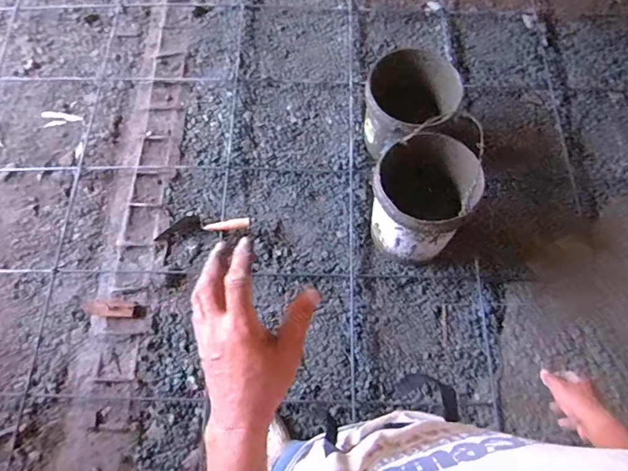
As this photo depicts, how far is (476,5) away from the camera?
193.0 centimetres

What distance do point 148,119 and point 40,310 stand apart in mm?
794

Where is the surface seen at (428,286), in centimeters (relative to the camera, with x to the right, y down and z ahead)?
(39.0, 17.3, 152.6)

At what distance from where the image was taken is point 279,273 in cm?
151.9

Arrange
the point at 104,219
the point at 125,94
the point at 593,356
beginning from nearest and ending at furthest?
the point at 593,356
the point at 104,219
the point at 125,94

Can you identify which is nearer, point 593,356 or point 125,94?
point 593,356

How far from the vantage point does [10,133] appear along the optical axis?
5.636 feet

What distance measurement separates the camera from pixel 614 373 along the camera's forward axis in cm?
131.6

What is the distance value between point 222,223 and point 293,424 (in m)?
0.690

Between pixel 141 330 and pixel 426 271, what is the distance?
963 millimetres

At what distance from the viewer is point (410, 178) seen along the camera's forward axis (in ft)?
4.065

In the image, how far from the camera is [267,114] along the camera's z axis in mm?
1756

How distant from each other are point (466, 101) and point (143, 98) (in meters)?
1.277

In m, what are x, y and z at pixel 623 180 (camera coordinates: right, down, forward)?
(1.148, -0.204, 1.652)

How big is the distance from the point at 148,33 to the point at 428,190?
1.417 m

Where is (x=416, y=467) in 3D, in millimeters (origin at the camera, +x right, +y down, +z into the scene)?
(82, 186, 357)

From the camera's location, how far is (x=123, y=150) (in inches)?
66.70

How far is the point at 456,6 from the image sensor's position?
1.924 metres

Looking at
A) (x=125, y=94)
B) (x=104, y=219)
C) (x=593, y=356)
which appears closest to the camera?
(x=593, y=356)

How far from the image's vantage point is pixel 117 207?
63.15 inches

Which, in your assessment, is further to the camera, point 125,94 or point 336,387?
point 125,94

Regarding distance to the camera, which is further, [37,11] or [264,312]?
[37,11]

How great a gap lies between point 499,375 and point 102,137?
1.647m
